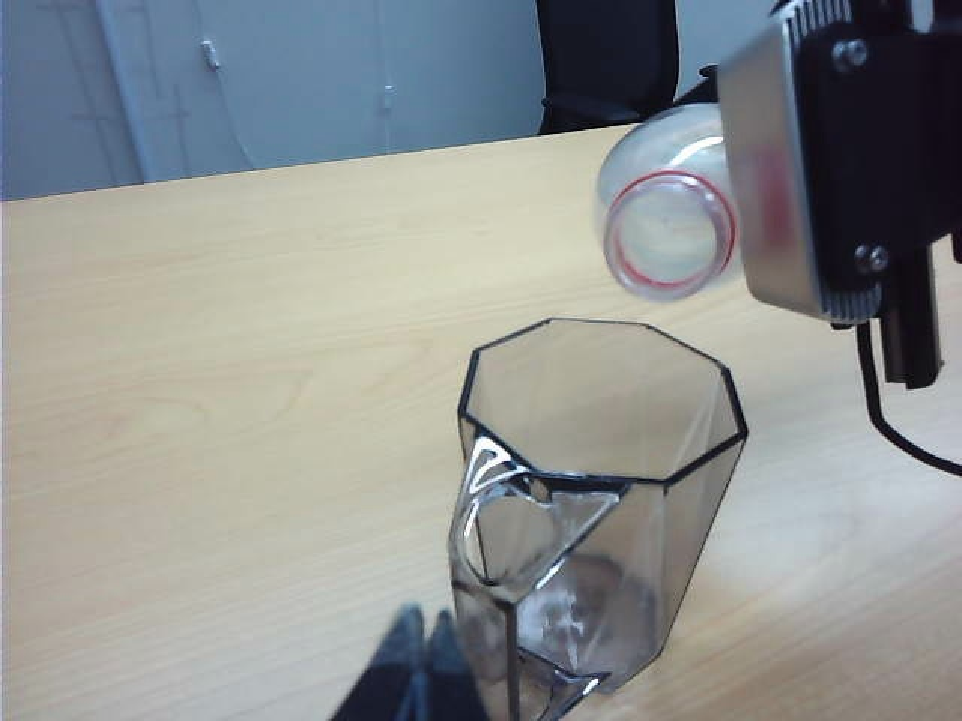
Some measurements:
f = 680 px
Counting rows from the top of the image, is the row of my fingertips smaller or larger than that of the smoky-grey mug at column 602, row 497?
The row number is larger for the fingertips.
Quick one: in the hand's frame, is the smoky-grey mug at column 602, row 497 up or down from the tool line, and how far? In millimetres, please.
Move the gripper 26 millimetres down.
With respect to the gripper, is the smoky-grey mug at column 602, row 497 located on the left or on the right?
Easy: right.
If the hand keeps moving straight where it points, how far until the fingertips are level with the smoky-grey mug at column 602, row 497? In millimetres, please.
About 60 millimetres.
